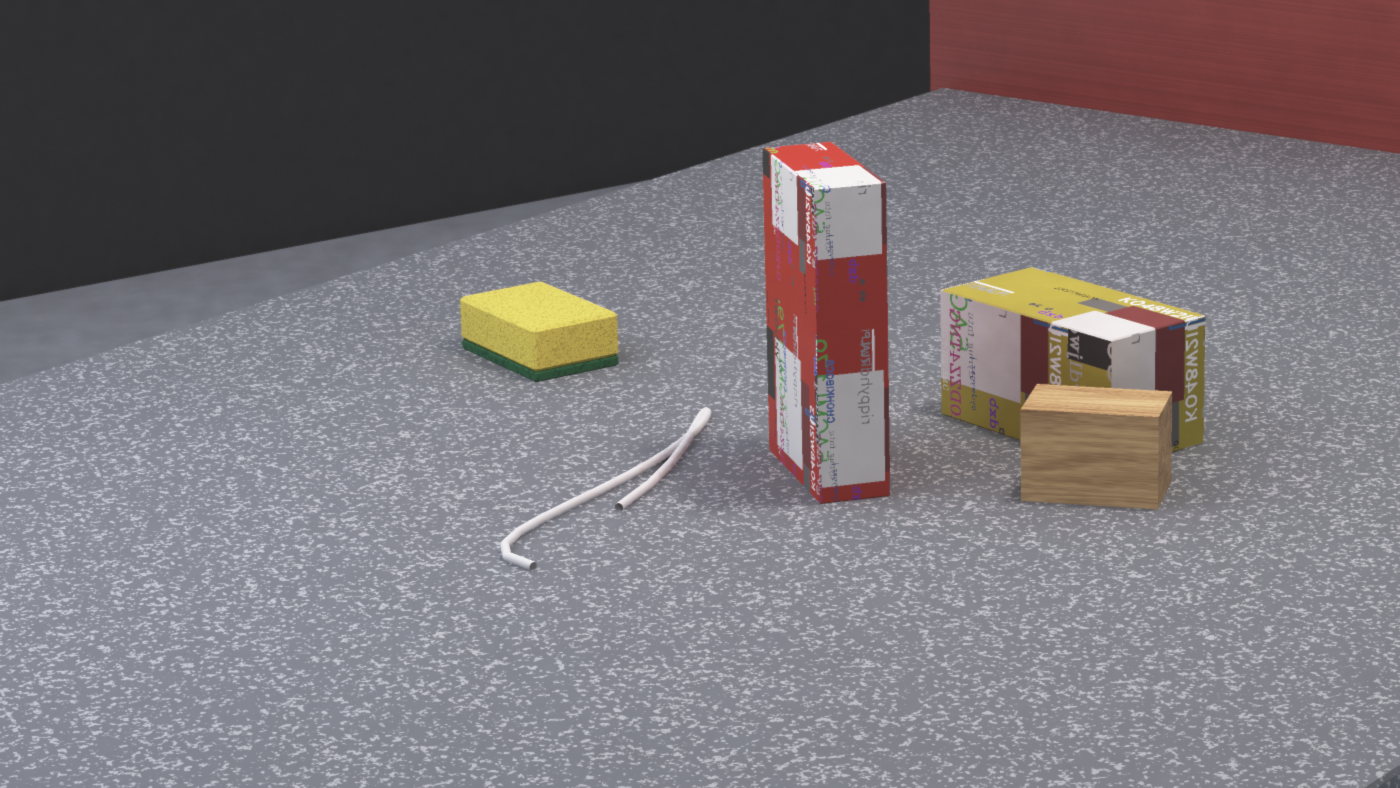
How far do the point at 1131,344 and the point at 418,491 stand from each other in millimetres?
386

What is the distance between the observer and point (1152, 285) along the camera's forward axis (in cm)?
230.9

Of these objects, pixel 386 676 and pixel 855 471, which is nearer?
pixel 386 676

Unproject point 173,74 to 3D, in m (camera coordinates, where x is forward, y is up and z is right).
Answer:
(5.344, 0.462, -0.762)

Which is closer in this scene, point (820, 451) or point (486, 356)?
point (820, 451)

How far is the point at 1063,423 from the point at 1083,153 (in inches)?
30.40

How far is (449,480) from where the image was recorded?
1.98m

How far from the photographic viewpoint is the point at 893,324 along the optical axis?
2.24 m

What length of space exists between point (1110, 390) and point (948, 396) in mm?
146

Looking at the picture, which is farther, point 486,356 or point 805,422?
point 486,356

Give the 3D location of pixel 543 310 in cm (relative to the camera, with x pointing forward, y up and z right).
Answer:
(217.4, 4.9, -9.2)

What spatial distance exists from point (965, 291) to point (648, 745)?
49.8 centimetres

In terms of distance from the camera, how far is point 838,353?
6.247 ft

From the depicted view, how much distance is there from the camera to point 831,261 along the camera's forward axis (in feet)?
6.20

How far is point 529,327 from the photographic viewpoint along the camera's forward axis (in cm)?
214.3

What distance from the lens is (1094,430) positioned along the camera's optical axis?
190.0cm

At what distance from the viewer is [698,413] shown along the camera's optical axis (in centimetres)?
206.7
